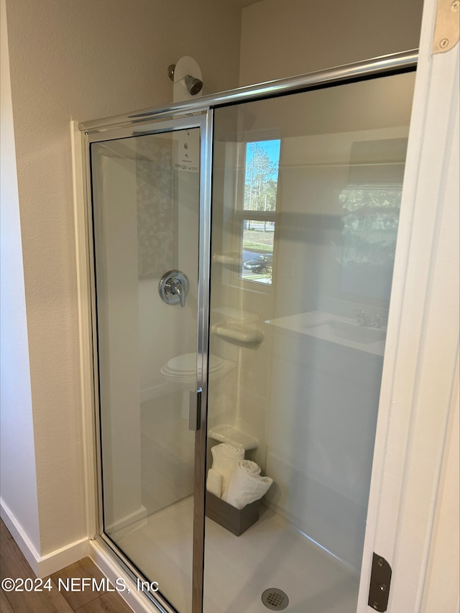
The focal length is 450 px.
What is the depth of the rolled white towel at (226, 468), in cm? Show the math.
Opposite edges: (241, 447), (214, 494)
Actual span ~ 26.5 cm
Span in pixels = sqrt((241 - 214)**2 + (494 - 447)**2) = 54 px
Depth = focal length * actual span / span in pixels = 450 * 26.5 / 54 = 220.8 cm
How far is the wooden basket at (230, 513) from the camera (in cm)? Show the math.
Opposite edges: (205, 510), (259, 519)
Actual span ~ 25.9 cm
Span in pixels = sqrt((259 - 205)**2 + (519 - 510)**2) = 55 px
Depth = focal length * actual span / span in pixels = 450 * 25.9 / 55 = 211.9 cm
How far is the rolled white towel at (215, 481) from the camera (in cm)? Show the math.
Opposite edges: (210, 468), (220, 498)
Actual span ~ 14.7 cm
Span in pixels = sqrt((220 - 210)**2 + (498 - 468)**2) = 32 px
Depth = focal length * actual span / span in pixels = 450 * 14.7 / 32 = 206.7 cm
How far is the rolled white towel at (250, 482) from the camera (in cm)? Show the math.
Opposite edges: (258, 465), (232, 506)
Actual span ~ 23.2 cm
Span in pixels = sqrt((258 - 232)**2 + (506 - 465)**2) = 49 px
Depth = focal length * actual span / span in pixels = 450 * 23.2 / 49 = 213.1 cm
